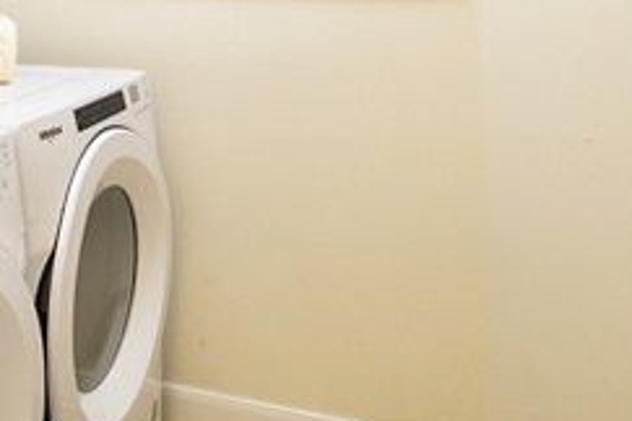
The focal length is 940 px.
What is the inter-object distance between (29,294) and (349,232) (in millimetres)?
940

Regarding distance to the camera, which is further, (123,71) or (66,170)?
(123,71)

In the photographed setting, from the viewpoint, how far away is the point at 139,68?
2157 millimetres

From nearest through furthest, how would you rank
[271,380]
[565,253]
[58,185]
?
[58,185] < [565,253] < [271,380]

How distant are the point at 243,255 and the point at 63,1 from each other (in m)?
0.74

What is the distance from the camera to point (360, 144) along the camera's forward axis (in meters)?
2.08

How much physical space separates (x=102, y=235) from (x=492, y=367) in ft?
2.81

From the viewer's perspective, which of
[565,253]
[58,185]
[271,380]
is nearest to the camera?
[58,185]

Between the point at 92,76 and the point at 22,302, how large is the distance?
794 mm

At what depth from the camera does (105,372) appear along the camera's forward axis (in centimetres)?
189

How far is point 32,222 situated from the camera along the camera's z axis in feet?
4.57

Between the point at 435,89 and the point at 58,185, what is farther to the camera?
the point at 435,89

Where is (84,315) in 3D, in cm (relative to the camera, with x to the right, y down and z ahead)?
(-46, 21, 182)

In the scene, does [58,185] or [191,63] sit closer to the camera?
[58,185]

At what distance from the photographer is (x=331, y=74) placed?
206 centimetres

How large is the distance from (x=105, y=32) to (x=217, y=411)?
0.94 meters

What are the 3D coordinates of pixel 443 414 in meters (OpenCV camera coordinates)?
(0.27, 0.44, 2.14)

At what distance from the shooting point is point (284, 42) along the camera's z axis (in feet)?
6.80

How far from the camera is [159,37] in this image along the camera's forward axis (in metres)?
2.14

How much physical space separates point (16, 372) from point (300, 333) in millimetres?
982

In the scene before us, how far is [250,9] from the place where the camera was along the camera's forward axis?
2.07 m

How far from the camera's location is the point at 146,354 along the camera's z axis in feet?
6.41

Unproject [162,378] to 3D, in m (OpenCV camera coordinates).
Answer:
(-0.37, 0.41, 2.28)
